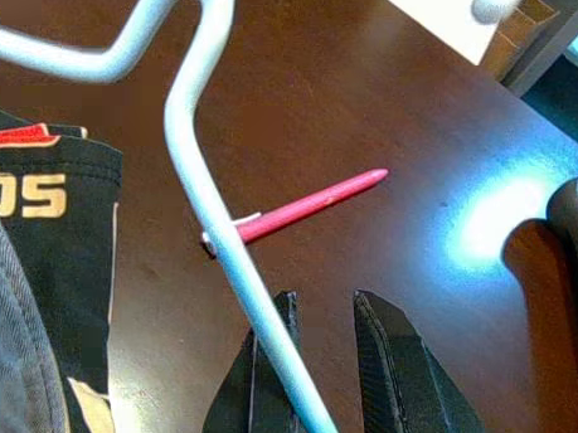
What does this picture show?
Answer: It shows a robot gripper's view of a dark brown surface with a pen on it, a pale bent tube in the foreground and dark printed fabric on the left.
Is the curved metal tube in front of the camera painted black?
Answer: No, the curved tube is a pale bluish white.
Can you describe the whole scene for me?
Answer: A reddish-pink pen lies on a dark brown, shiny surface, with a pale bent tube crossing in front of it. Dark fabric with printed lettering is at the left, and black gripper fingers reach in from the bottom. A bright bluish-white glare reflects off the surface on the right.
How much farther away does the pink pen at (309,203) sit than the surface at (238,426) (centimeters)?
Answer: 21.7 centimeters.
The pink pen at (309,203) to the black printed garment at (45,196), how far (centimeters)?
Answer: 14.2 centimeters.
